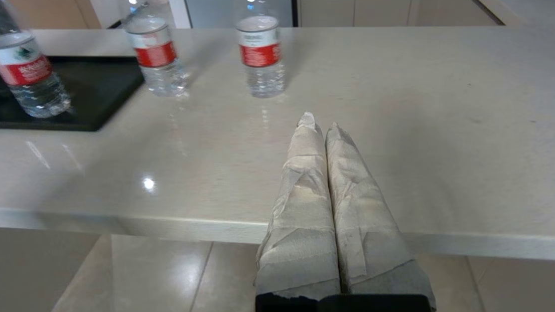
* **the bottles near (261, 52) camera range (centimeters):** 49.6
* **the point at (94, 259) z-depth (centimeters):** 133.6
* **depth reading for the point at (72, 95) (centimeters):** 60.3
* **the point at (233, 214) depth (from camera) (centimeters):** 36.7
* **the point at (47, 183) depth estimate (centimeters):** 43.2
